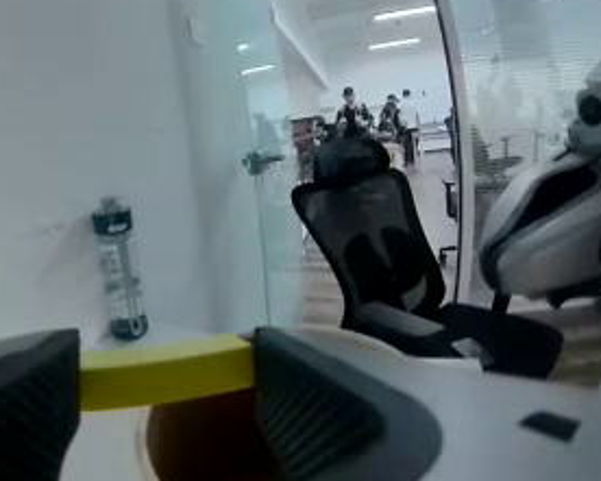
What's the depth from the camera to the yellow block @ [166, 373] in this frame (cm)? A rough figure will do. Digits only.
10
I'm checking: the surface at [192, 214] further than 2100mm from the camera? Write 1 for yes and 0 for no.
0
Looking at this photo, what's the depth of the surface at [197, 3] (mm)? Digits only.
852
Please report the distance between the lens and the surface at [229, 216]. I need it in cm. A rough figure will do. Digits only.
110
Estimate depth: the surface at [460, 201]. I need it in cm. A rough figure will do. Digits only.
183
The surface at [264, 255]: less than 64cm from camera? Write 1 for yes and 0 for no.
0
